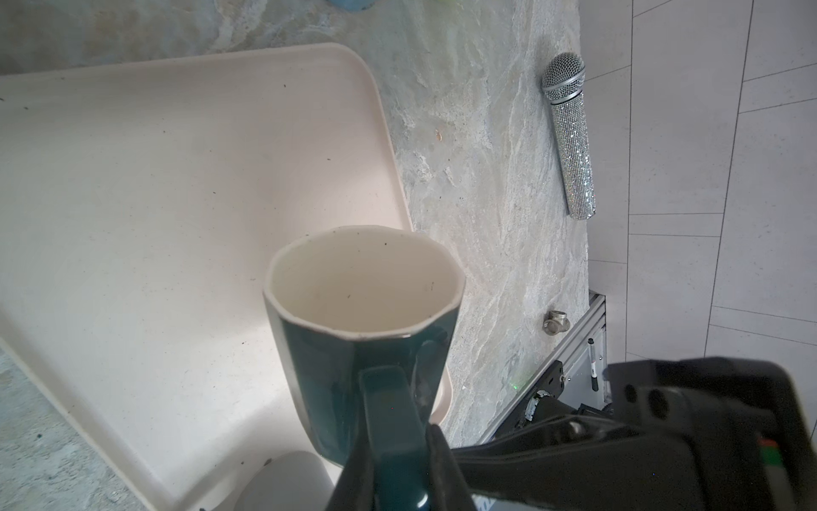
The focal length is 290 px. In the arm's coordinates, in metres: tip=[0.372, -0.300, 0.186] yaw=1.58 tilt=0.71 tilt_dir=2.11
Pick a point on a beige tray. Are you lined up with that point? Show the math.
Beige tray: pixel (174, 165)
Going straight down, the gripper lands at: (272, 313)
Gap right in the image ≈ -0.052 m
Gap up in the image ≈ 0.099 m
Image right, in the arm's axes = (cos(yaw), sin(yaw)) = (cos(1.58), sin(1.58)) = (-0.009, 1.000)
Image up, in the arm's axes = (-sin(yaw), cos(yaw)) = (-1.000, -0.009)
Move = gap right · image right + gap up · image up = -0.052 · (-0.009, 1.000) + 0.099 · (-1.000, -0.009) = (-0.099, -0.053) m
New position = tip + move = (0.372, -0.300) + (-0.099, -0.053) = (0.273, -0.353) m
Distance to move = √((-0.099)² + (-0.053)²) = 0.112 m
Lined up (within 0.02 m)? 0.112 ≥ 0.02, so no
